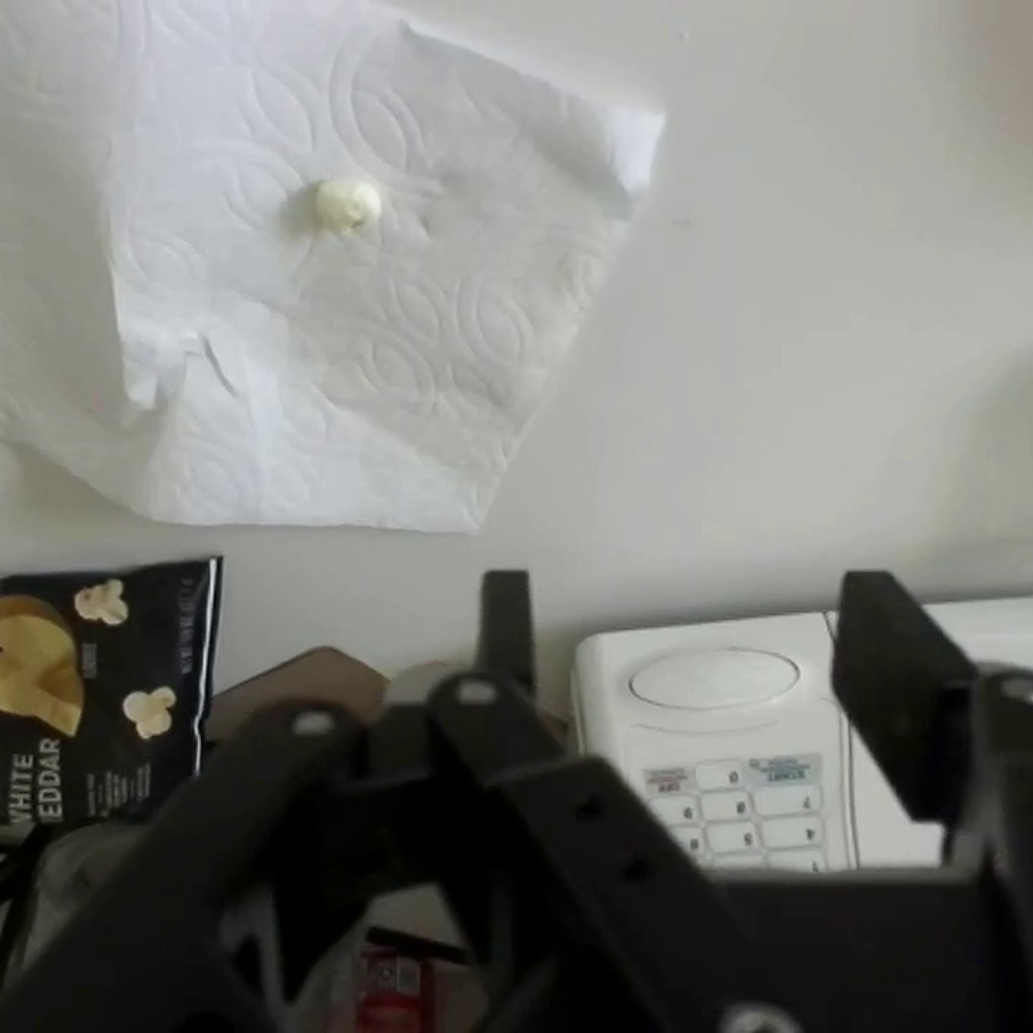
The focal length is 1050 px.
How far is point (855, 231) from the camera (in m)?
0.316
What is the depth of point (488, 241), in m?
0.313
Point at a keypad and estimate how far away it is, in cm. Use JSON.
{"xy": [733, 812], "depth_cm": 37.3}
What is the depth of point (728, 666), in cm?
40.8
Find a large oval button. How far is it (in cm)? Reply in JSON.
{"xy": [713, 679], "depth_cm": 40.4}
